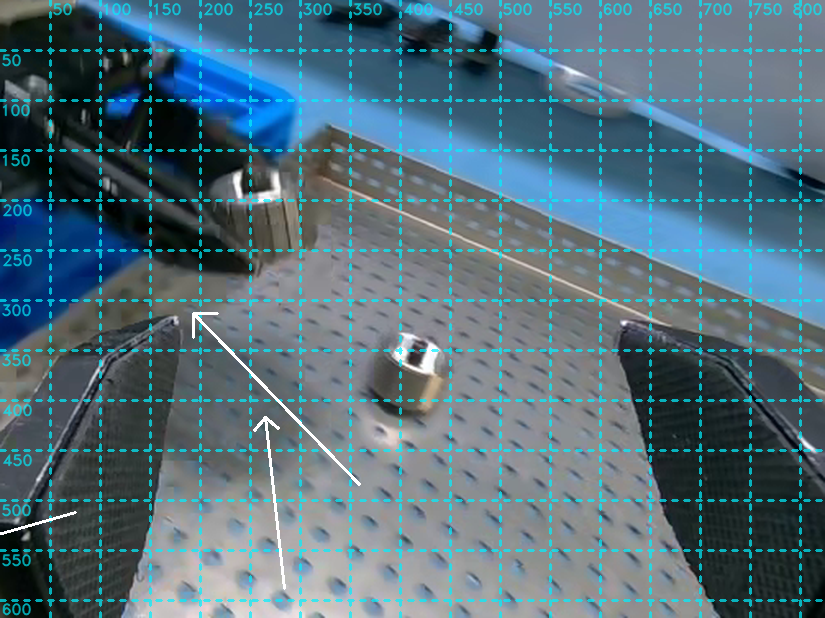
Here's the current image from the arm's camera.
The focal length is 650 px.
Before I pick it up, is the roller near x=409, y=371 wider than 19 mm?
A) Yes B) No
A
